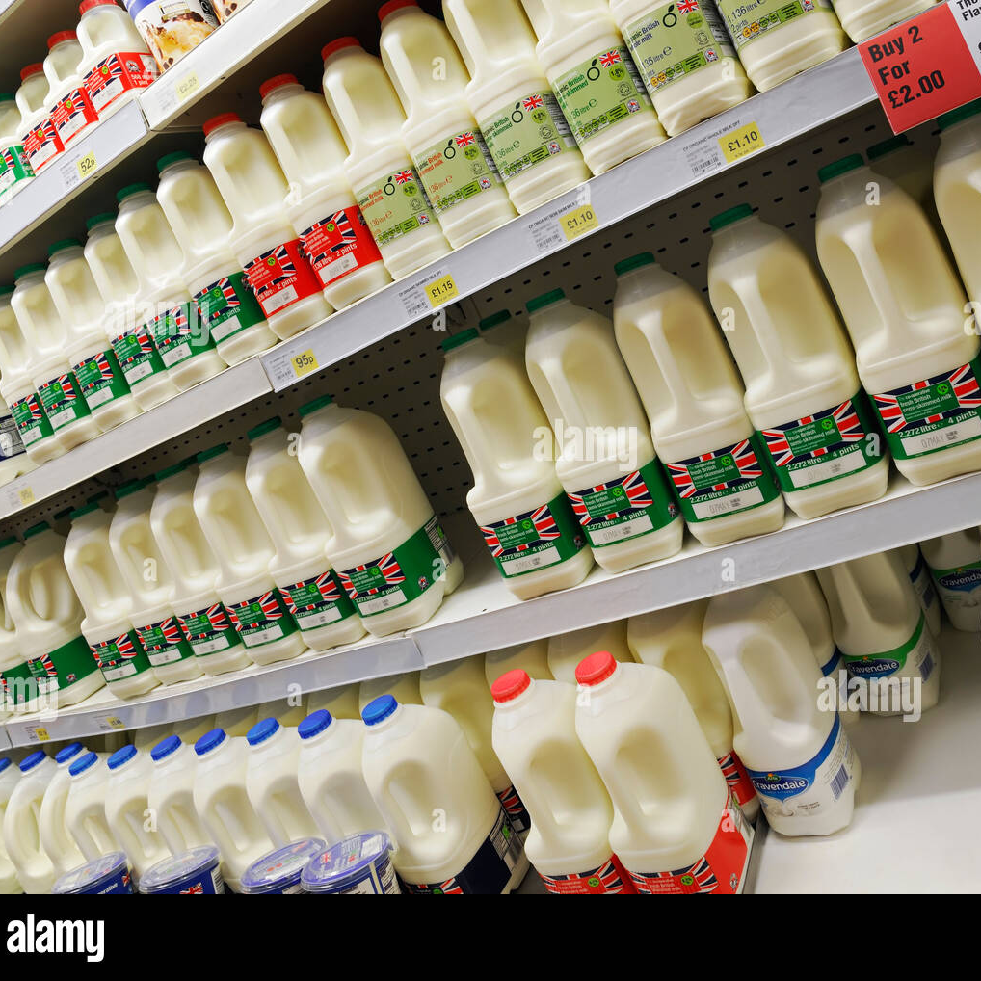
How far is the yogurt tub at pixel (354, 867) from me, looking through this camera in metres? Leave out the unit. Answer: 0.914
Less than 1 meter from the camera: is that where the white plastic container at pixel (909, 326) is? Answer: Yes.
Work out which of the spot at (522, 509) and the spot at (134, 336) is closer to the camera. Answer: spot at (522, 509)
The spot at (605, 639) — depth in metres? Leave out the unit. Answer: 1.017
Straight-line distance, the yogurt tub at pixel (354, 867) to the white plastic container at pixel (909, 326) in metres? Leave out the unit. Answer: 0.671
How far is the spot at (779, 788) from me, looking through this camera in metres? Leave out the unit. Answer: 0.938
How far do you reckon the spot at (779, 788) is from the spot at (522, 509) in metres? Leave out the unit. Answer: 0.354
